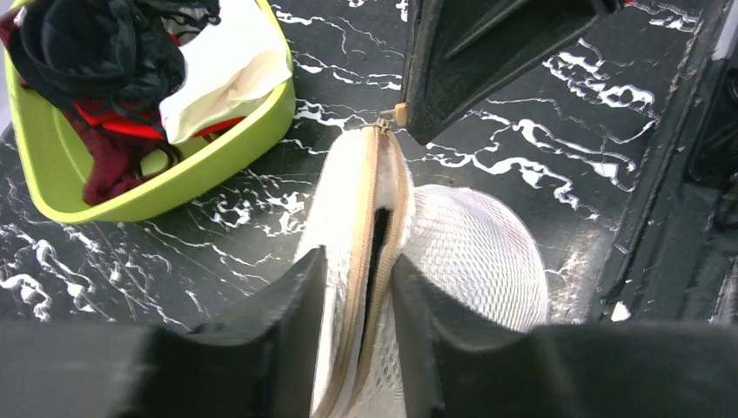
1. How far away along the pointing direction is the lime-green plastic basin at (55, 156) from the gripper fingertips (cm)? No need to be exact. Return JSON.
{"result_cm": 21}
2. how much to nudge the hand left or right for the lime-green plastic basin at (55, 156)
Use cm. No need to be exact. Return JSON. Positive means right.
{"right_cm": -32}
